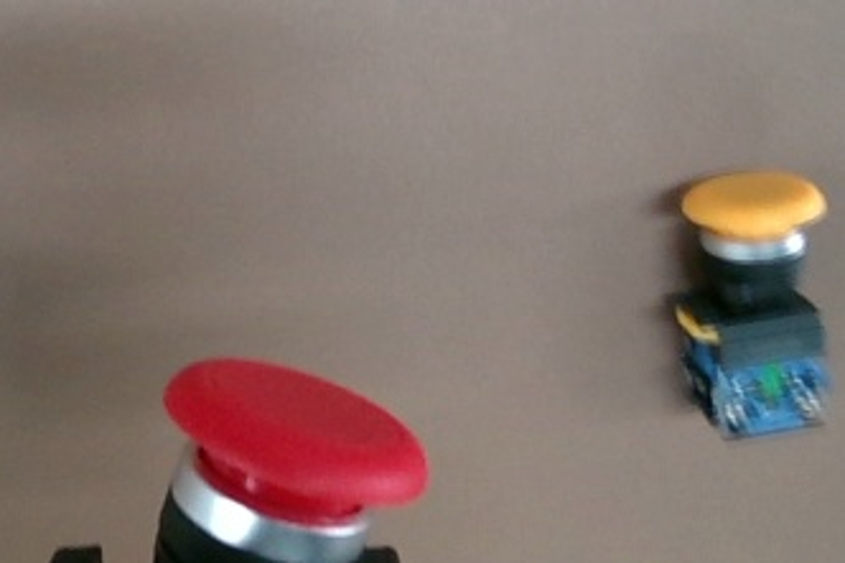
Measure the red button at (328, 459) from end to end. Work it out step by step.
True span ≈ 3.6 cm
Endpoints: (167, 400), (418, 492)
Apparent span = √((418 - 167)² + (492 - 400)²) = 267 px
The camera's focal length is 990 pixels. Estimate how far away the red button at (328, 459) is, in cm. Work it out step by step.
Distance = focal length × true span / apparent span = 990 × 3.6 / 267 = 13.3 cm
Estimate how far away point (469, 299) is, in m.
0.311
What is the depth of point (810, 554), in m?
0.339
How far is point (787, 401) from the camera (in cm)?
29.6
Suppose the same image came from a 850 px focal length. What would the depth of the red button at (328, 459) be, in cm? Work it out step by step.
Distance = focal length × true span / apparent span = 850 × 3.6 / 267 = 11.5 cm
